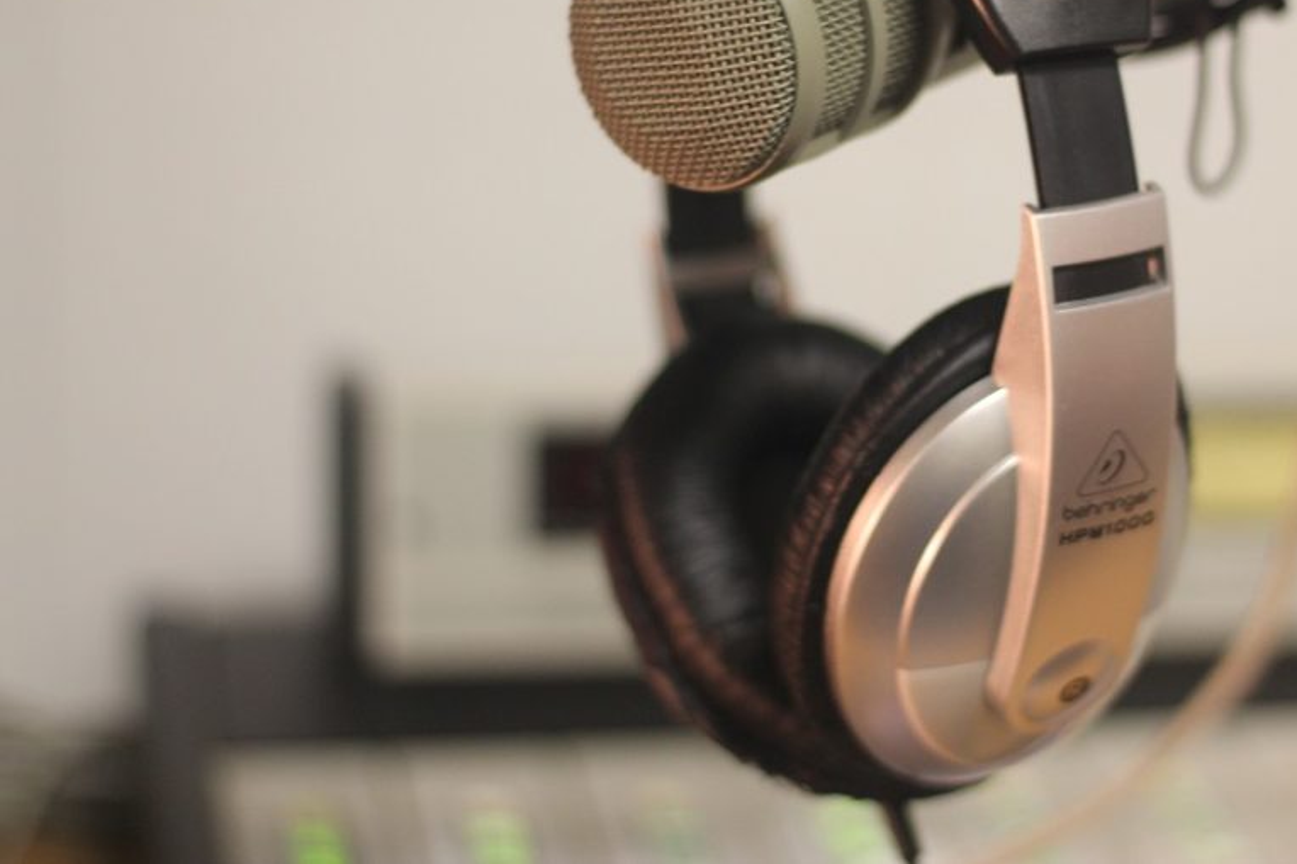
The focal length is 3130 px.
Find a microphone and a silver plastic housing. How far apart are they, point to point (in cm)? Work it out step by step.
Microphone: at (773, 11), depth ≈ 55.6 cm
Silver plastic housing: at (1022, 518), depth ≈ 58.4 cm
Offset in the image plane ≈ 10.3 cm
Depth offset = 58.4 - 55.6 = 2.8 cm
Straight-line distance = √(offset in the image plane² + depth offset²) = √(10.3² + 2.8²) = 10.7 cm
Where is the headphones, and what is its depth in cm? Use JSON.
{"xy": [949, 438], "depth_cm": 58.0}
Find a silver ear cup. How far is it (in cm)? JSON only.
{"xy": [953, 600], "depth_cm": 58.8}
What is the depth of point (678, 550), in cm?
65.0
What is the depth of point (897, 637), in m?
0.59
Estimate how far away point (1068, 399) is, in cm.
57.6
